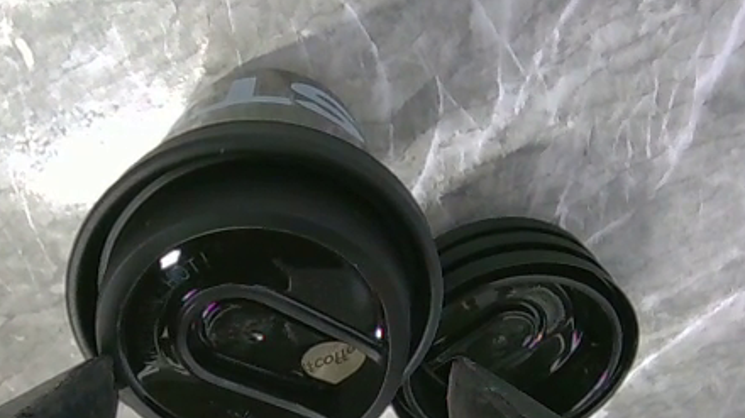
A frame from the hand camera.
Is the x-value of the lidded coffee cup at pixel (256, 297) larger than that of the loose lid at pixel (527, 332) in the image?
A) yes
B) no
B) no
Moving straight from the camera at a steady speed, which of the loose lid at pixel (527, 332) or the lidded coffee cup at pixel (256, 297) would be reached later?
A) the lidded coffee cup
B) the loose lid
B) the loose lid
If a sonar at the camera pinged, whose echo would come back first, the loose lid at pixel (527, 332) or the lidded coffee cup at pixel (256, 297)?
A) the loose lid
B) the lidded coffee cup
B) the lidded coffee cup
